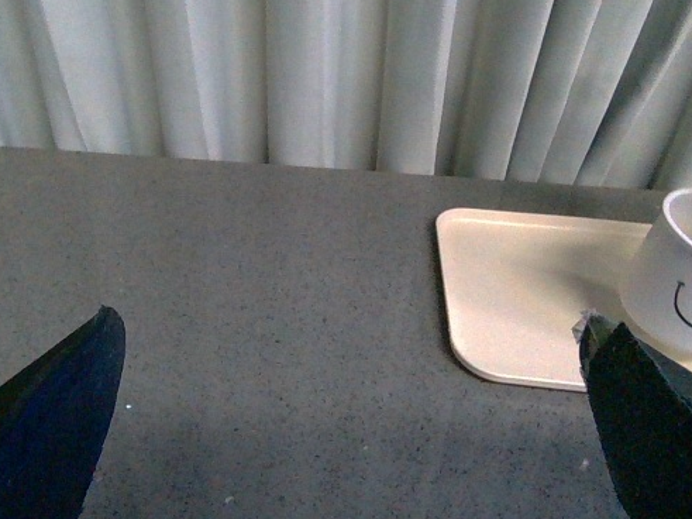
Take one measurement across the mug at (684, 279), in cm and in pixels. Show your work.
Actual size: about 11.7 cm
Endpoints: (684, 189), (684, 351)
Size in pixels = 351 - 189 = 162 px
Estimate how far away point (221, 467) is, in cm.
34.1
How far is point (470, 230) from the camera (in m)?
0.568
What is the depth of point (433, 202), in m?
0.620
